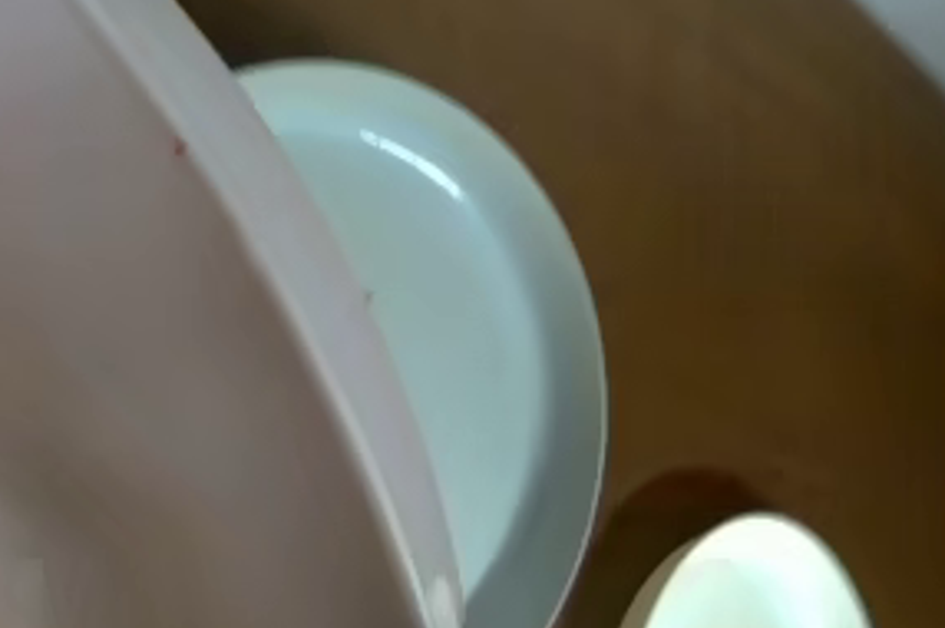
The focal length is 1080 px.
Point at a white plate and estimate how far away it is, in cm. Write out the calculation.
Position in the image: (434, 203)
Opposite edges: (369, 67), (574, 572)
Size in the image = √((574 − 369)² + (572 − 67)²) = 545 px
Real size ≈ 16.3 cm
Distance from the camera = focal length × real size / size in the image = 1080 × 16.3 / 545 = 32.3 cm
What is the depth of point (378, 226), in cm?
31.1
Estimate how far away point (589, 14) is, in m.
0.44
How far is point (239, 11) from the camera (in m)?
0.32
